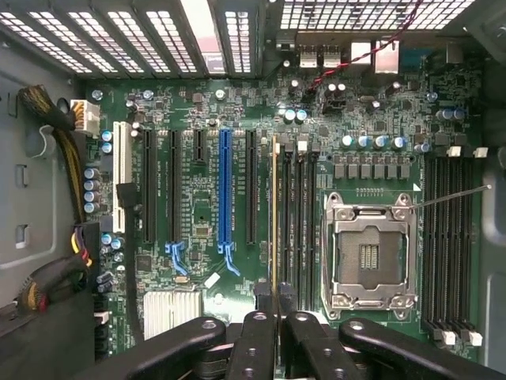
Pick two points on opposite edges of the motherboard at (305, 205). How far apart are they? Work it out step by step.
Real size ≈ 31.4 cm
Opposite edges: (87, 203), (479, 208)
Size in pixels = √((479 - 87)² + (208 - 203)²) = 392 px
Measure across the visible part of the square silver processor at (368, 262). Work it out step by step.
Real size ≈ 8.3 cm
Opposite edges: (368, 205), (368, 309)
Size in pixels = 309 - 205 = 104 px
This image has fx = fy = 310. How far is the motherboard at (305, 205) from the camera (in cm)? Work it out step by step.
Depth = focal length × real size / size in pixels = 310 × 31.4 / 392 = 24.8 cm
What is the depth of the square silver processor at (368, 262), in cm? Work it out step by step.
Depth = focal length × real size / size in pixels = 310 × 8.3 / 104 = 24.7 cm
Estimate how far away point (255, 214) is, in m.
0.249
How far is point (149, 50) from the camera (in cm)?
20.1
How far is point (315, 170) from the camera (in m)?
0.247
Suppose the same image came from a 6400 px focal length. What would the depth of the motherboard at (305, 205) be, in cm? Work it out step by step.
Depth = focal length × real size / size in pixels = 6400 × 31.4 / 392 = 512.7 cm
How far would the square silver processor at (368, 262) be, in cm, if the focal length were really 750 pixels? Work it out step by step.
Depth = focal length × real size / size in pixels = 750 × 8.3 / 104 = 59.9 cm
